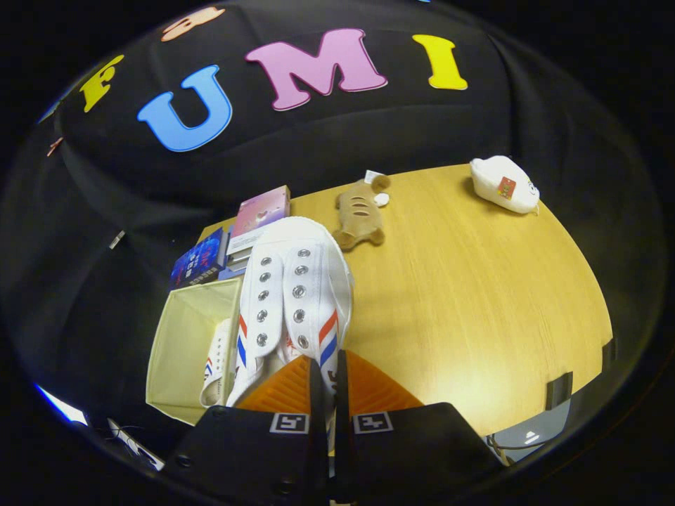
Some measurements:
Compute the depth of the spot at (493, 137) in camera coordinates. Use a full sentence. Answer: The distance from the camera to the spot at (493, 137) is 65.2 centimetres.
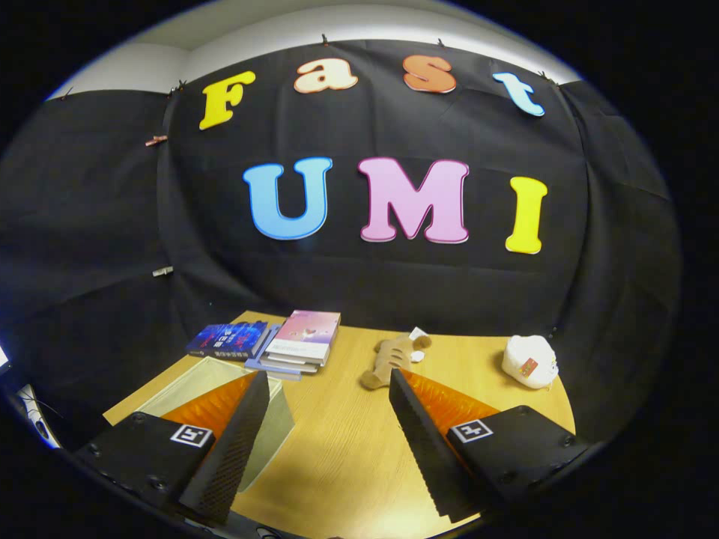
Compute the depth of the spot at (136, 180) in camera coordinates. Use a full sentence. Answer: The distance from the camera to the spot at (136, 180) is 71.4 centimetres.
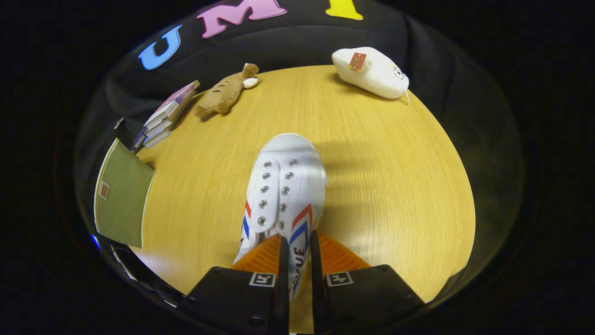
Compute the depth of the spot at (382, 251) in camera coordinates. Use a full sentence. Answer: The distance from the camera to the spot at (382, 251) is 12.9 centimetres.
